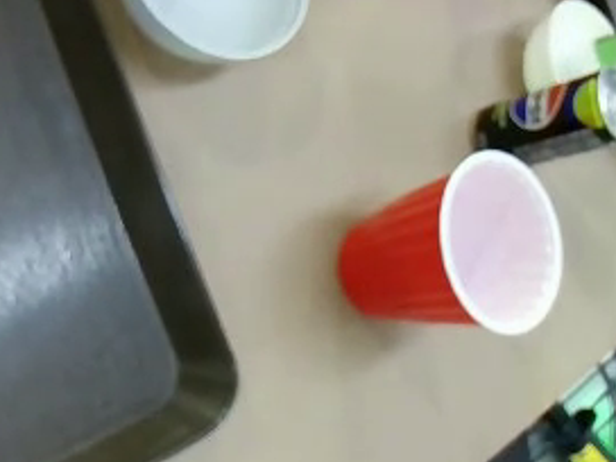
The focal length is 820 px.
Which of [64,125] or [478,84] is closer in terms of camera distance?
[64,125]

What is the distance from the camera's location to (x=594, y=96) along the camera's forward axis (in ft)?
1.631

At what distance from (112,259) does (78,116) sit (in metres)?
0.079

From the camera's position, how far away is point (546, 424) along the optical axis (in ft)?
2.721

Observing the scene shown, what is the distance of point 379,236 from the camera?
0.479 meters

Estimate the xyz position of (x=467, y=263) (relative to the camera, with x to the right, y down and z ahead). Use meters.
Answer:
(0.096, 0.020, 0.489)

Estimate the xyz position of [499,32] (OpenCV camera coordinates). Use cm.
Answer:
(15.7, -16.0, 64.4)

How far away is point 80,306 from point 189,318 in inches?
2.32

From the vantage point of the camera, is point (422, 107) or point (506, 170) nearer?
point (506, 170)

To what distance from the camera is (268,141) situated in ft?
1.667

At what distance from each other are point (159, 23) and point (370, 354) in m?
0.244

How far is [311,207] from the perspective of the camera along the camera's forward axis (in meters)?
0.515

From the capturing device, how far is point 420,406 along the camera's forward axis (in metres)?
0.536

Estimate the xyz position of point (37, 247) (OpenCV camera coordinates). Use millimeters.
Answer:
(-138, 9, 403)

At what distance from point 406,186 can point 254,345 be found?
0.525 ft

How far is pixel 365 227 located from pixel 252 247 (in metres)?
0.070

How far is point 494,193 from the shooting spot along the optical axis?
1.559ft

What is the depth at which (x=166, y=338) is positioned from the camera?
44.8 centimetres

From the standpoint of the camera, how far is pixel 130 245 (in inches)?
17.33

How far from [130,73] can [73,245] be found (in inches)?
4.08

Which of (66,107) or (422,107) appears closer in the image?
(66,107)
